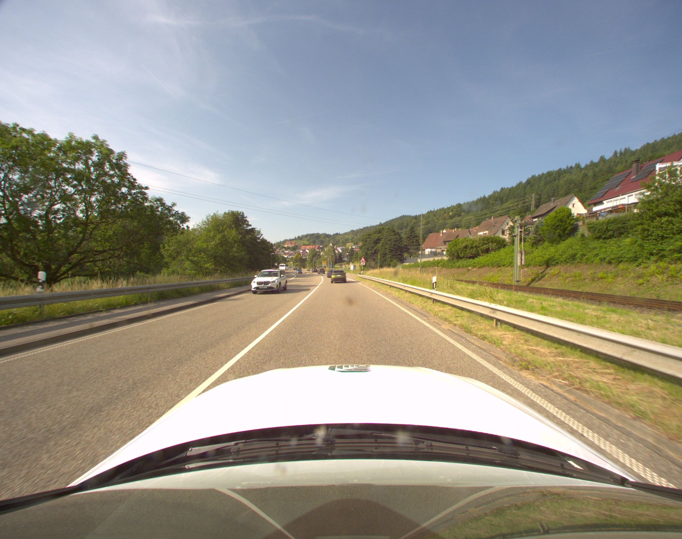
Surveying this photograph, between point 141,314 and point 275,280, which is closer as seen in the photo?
point 141,314

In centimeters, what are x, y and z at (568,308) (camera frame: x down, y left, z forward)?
(120, -669, 765)

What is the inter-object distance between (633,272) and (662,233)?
10.7ft

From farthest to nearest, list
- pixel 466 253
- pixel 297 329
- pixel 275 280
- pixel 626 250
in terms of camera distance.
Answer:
pixel 466 253
pixel 626 250
pixel 275 280
pixel 297 329

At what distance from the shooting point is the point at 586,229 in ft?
98.5

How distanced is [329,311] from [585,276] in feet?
87.7

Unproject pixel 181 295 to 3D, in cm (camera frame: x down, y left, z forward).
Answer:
(142, 847, 1313)

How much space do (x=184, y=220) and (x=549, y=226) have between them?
137 ft

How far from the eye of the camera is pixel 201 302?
1224cm

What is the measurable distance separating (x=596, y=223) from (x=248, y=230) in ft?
184

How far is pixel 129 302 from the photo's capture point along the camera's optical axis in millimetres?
10031

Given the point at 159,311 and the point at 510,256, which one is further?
the point at 510,256

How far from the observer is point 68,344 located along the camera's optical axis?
5551 millimetres

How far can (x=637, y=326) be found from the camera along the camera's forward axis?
5.49 metres

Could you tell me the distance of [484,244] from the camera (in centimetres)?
4873

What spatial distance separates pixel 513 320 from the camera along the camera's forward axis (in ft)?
15.9

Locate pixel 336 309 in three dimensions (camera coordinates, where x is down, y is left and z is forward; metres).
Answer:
(1.56, 0.34, 9.80)

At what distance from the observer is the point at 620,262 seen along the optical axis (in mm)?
21980

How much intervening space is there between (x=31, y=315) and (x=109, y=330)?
2.23m

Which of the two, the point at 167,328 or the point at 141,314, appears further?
the point at 141,314

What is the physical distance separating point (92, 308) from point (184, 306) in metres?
2.81

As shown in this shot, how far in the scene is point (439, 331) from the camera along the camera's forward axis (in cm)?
604

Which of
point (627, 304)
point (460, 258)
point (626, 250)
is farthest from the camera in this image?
point (460, 258)
